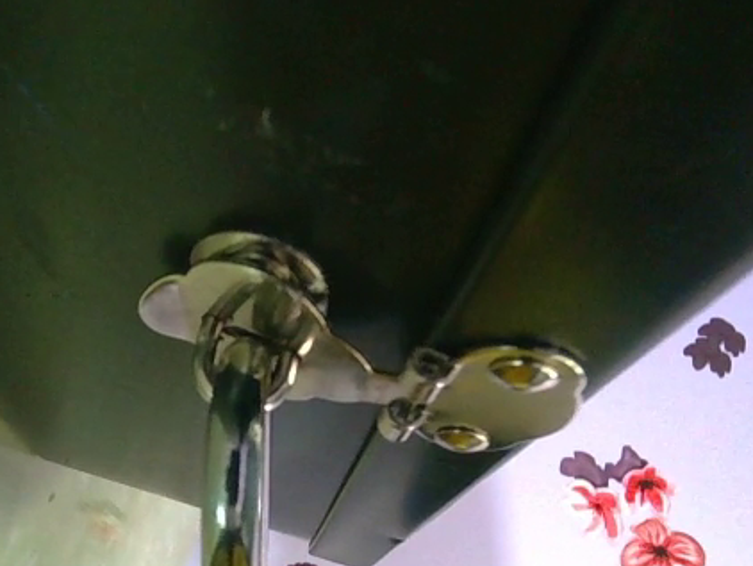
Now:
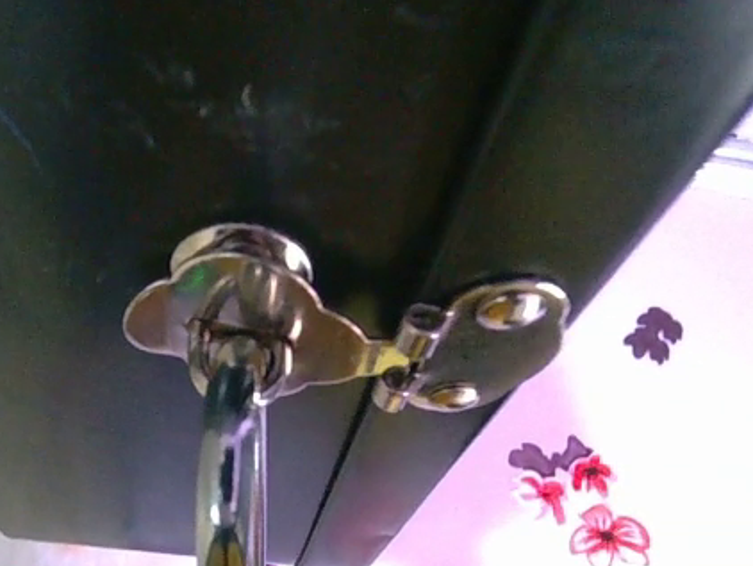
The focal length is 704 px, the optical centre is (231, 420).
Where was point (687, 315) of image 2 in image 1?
[752, 327]
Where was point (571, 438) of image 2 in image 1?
[626, 448]
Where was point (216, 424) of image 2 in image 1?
moved
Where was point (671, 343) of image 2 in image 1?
[733, 356]
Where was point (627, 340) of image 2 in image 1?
[687, 350]
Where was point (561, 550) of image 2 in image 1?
[611, 564]
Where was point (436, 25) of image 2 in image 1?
on the gripper
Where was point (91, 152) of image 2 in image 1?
moved
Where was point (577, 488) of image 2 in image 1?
[630, 500]
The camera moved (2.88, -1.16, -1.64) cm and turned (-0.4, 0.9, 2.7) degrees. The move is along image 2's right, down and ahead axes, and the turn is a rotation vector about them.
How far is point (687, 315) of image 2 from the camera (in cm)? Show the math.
Match in image 1: (752, 327)
Lens distortion: small
Corrected for the turn = (752, 327) rotated by (0.4, -0.9, -2.7) degrees = (731, 299)
Disparity in x = 731 - 687 = 44 px
Pixels from centre = 731 - 231 = 500 px
Depth = (focal length * move right - pixels from centre * move ahead) / disparity = (704 * 2.88 - 500 * (-1.64)) / 44 = (2027.52 - (-820)) / 44 = 2847.52 / 44 = 64.7 cm
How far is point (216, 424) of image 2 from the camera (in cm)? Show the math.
Match in image 1: it moved, so can't triangulate
Depth by eye ≈ 6.0 cm
